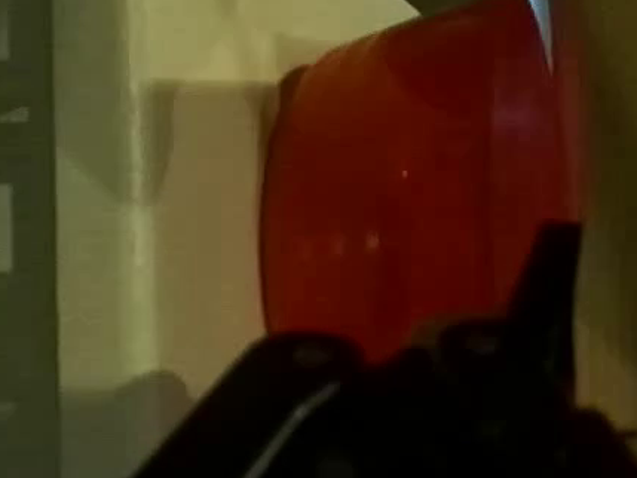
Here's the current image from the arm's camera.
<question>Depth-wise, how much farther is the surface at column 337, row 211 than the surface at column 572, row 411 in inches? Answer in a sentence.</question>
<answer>The additional distance from the camera to the surface at column 337, row 211, beyond the surface at column 572, row 411, is 4 inches.</answer>
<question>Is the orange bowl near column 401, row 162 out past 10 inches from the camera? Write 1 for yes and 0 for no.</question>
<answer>0</answer>
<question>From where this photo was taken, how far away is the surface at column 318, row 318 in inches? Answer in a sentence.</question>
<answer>Measured from the camera, the surface at column 318, row 318 is 8 inches away.</answer>
